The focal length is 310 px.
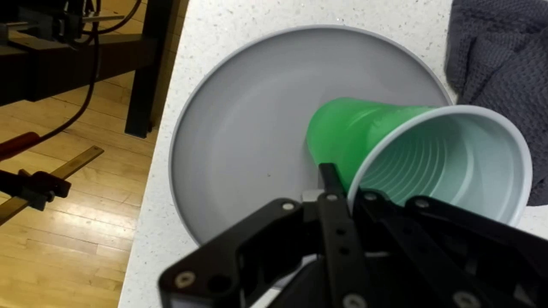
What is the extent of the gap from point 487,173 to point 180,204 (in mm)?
240

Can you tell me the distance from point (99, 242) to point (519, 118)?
1515mm

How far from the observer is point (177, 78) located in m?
0.264

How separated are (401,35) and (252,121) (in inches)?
5.68

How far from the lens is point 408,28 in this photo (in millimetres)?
258

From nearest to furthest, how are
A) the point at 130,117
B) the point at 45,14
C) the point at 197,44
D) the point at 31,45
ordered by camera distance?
the point at 197,44 < the point at 45,14 < the point at 31,45 < the point at 130,117

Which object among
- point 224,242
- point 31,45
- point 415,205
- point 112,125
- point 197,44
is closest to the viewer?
point 224,242

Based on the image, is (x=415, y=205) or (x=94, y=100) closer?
(x=415, y=205)

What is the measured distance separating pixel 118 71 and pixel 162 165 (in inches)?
21.67

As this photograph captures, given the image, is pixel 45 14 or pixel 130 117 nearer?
pixel 45 14

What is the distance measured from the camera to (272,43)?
245 millimetres

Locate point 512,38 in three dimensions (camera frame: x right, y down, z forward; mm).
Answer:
(187, -89, 249)

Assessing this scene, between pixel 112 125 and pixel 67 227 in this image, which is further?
pixel 67 227

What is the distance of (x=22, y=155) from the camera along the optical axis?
46.28 inches

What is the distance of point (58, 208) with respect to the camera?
1269 millimetres

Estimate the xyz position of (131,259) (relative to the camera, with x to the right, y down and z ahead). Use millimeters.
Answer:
(-153, 115, 328)

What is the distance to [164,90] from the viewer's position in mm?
1122

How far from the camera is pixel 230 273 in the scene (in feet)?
0.281

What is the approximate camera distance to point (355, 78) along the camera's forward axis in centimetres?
26.7

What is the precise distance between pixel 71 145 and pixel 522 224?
4.383 feet

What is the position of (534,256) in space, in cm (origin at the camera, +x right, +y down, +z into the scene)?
(7.6, 3.2, 9.3)

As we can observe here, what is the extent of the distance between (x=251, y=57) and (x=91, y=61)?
0.484 m

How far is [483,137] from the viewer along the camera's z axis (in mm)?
151
